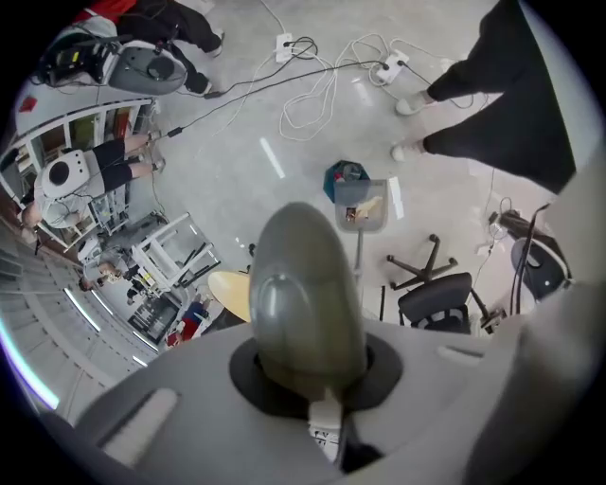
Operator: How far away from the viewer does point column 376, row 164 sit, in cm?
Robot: It's roughly 77.1 centimetres from the lens.
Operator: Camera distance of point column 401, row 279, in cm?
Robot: It's roughly 123.2 centimetres from the lens.
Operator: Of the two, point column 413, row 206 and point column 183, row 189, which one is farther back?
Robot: That's point column 183, row 189.
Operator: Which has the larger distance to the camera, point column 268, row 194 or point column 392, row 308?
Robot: Point column 392, row 308 is farther.
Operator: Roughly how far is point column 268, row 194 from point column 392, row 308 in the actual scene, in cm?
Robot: 186.7 centimetres
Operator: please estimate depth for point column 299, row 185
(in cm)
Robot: About 98.0 centimetres from the camera.
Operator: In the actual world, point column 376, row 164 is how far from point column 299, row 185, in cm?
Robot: I get 52.7 centimetres.
